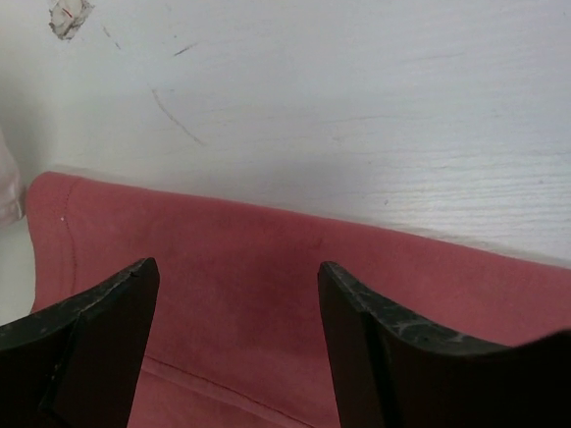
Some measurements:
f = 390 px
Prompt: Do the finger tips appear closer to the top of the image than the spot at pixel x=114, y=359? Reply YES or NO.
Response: YES

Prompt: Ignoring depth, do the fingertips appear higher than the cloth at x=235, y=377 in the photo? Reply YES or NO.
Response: YES

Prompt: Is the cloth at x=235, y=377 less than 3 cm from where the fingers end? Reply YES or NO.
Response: NO

